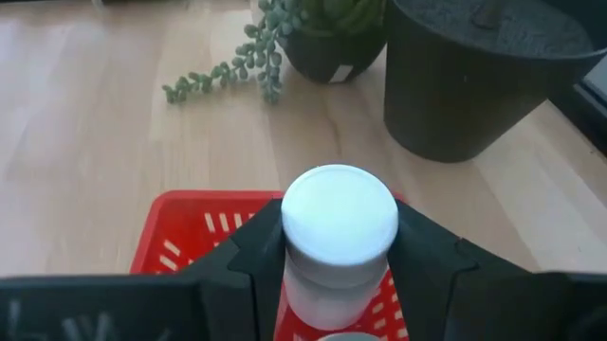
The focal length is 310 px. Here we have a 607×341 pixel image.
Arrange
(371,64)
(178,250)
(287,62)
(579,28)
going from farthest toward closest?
(287,62) → (371,64) → (579,28) → (178,250)

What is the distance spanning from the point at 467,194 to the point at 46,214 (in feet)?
0.901

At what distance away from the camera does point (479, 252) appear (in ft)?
0.229

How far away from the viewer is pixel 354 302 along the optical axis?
0.101m

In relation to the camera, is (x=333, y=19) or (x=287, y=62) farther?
(x=287, y=62)

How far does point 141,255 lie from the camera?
0.123m

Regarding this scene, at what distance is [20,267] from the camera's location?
174 millimetres

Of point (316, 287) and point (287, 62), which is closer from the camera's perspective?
point (316, 287)

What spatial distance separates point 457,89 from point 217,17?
0.281 metres

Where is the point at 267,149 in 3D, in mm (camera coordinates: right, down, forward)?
(-26, -15, 229)

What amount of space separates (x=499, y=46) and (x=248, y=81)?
19.1cm

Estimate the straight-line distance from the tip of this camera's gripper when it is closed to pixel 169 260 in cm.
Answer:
7.9

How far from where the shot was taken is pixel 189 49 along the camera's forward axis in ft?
0.997

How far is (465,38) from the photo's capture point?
16.6 centimetres

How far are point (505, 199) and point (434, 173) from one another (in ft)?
0.154

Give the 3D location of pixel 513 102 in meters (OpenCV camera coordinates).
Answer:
(0.113, -0.036, 0.164)

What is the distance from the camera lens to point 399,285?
0.092 m

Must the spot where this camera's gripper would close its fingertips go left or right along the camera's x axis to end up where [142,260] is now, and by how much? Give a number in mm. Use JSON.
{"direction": "left", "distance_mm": 74}

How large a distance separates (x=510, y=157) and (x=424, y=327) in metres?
0.198

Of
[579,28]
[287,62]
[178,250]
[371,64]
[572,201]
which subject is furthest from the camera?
[287,62]

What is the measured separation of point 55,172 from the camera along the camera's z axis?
0.214 meters

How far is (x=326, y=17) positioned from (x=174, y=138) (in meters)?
0.141

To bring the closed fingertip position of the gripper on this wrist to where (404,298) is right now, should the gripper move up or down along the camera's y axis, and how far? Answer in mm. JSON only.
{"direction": "down", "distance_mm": 19}

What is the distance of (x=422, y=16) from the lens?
17.7cm

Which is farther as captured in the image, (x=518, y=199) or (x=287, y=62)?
(x=287, y=62)

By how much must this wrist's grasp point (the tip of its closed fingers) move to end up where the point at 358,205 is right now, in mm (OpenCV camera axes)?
(6, -8, -16)

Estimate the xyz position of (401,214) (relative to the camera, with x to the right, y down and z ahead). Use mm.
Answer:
(30, 14, 94)
